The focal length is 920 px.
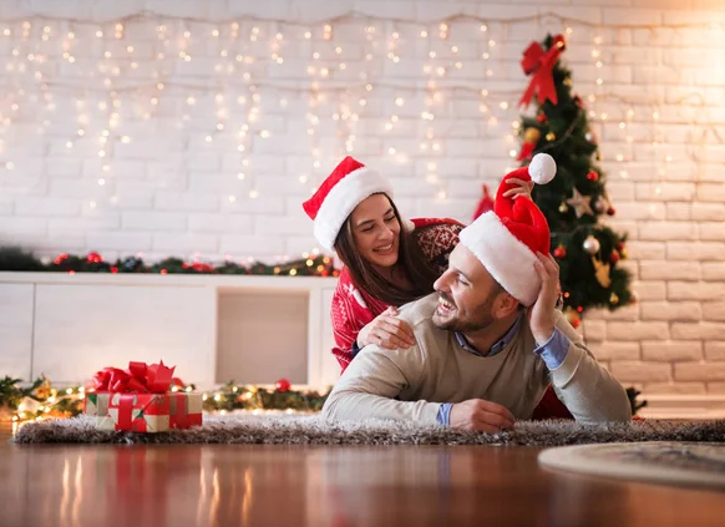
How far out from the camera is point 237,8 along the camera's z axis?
4942mm

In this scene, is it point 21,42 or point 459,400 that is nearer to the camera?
point 459,400

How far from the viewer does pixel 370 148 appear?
4.95 meters

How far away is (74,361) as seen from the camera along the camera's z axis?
14.2 ft

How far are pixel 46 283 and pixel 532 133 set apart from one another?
2406 millimetres

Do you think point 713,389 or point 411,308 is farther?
point 713,389

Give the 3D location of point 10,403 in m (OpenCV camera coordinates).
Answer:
(-1.41, 0.56, 3.67)

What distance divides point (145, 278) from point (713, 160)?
3.13 meters

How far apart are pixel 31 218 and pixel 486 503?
14.2ft

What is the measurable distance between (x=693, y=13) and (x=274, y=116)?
241 centimetres

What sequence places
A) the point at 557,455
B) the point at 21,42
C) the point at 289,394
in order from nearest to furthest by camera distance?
the point at 557,455
the point at 289,394
the point at 21,42

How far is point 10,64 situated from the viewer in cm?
484

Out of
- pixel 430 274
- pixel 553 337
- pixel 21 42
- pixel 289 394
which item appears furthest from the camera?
pixel 21 42

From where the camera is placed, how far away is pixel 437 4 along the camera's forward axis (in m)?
5.03

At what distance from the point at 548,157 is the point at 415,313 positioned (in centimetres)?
46

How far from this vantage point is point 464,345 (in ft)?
6.70

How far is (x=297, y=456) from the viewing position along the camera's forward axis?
1.43 metres

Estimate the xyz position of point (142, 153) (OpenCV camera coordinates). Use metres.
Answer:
(-1.16, -0.58, 4.84)

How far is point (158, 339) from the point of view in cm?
436

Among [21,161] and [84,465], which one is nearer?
[84,465]

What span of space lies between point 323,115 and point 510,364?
10.2ft

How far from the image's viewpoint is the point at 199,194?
484 centimetres

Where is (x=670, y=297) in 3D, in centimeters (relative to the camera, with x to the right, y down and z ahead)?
(167, 18, 498)
